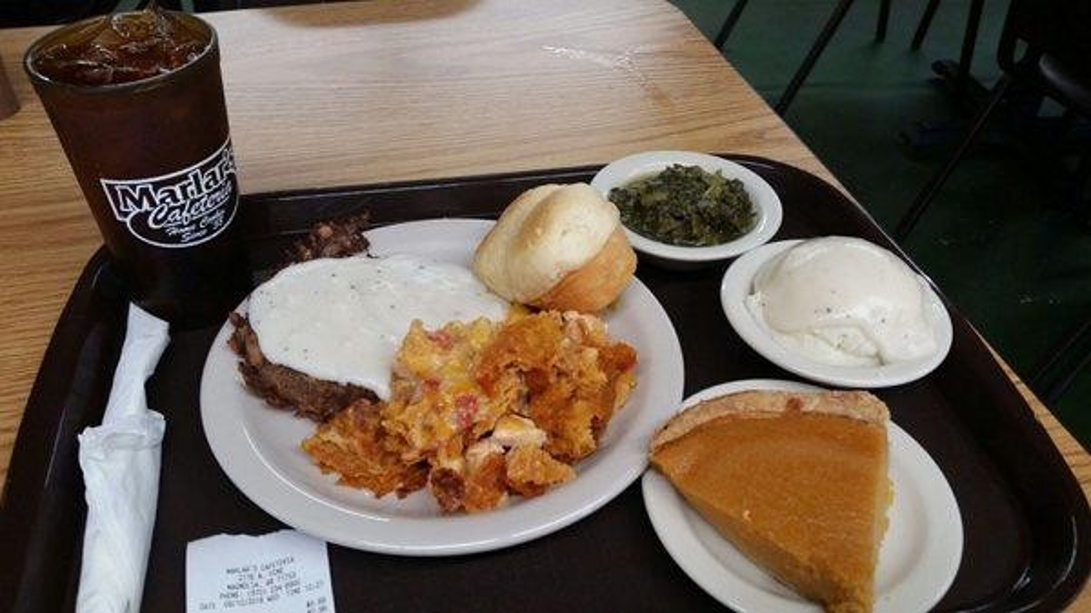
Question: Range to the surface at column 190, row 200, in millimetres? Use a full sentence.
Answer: The range from the camera to the surface at column 190, row 200 is 578 millimetres.

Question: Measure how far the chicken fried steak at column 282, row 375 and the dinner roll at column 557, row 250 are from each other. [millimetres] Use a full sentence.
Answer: The segment joining the chicken fried steak at column 282, row 375 and the dinner roll at column 557, row 250 has a length of 151 millimetres.

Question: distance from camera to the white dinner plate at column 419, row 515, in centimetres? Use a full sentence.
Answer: The estimated depth of the white dinner plate at column 419, row 515 from the camera is 53.9 centimetres.

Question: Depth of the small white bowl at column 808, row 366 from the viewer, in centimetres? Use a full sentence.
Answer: The camera is separated from the small white bowl at column 808, row 366 by 59.6 centimetres.

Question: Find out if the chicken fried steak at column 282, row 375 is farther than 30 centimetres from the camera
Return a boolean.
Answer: True

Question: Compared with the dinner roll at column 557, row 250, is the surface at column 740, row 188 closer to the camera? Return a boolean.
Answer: False

